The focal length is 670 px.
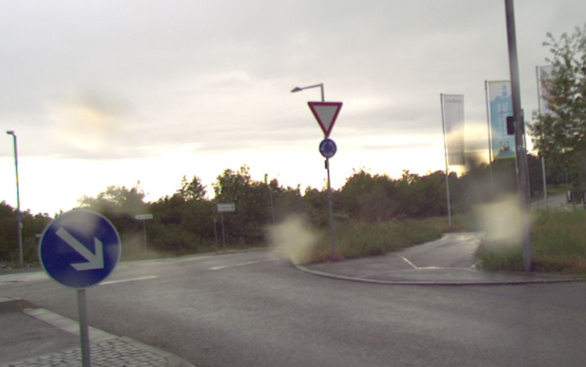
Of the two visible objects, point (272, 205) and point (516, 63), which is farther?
point (272, 205)

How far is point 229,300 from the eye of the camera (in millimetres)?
9486

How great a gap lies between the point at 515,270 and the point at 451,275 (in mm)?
1056

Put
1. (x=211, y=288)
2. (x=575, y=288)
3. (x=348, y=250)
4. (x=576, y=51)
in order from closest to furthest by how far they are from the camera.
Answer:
(x=575, y=288) < (x=211, y=288) < (x=348, y=250) < (x=576, y=51)

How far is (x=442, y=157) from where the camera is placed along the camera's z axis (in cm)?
3736

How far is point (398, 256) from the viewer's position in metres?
15.8

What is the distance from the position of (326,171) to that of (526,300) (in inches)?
1061

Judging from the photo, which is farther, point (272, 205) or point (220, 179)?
point (220, 179)

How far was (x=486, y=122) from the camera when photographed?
34591 mm

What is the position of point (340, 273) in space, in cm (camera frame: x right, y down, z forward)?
(87, 157, 1190)

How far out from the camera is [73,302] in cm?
1012

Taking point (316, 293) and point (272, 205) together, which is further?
point (272, 205)

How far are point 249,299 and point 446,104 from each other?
99.3 feet

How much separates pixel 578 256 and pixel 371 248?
5.53 meters

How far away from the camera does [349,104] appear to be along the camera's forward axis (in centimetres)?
1396

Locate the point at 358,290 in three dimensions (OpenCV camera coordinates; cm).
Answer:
(99, 154, 978)

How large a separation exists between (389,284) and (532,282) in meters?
2.22

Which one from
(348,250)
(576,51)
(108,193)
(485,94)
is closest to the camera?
(348,250)

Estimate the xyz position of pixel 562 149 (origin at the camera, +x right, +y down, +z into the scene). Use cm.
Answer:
(917, -113, 2186)

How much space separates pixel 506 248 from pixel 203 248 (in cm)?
4523

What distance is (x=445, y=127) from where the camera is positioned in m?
37.6

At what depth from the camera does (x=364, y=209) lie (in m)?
77.5

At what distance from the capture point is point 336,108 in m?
13.9
